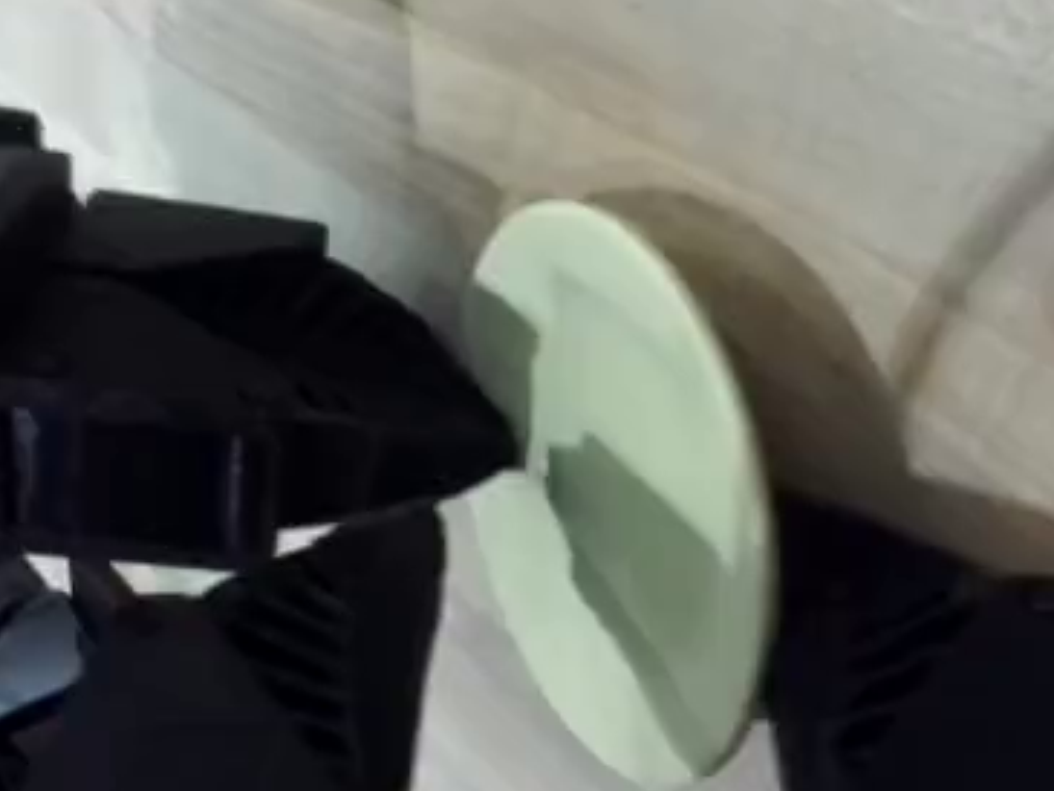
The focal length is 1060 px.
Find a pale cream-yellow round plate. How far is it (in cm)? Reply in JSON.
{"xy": [625, 526], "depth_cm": 19.6}
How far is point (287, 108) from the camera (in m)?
0.276
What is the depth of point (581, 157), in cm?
21.0
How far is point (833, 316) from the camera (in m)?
0.181
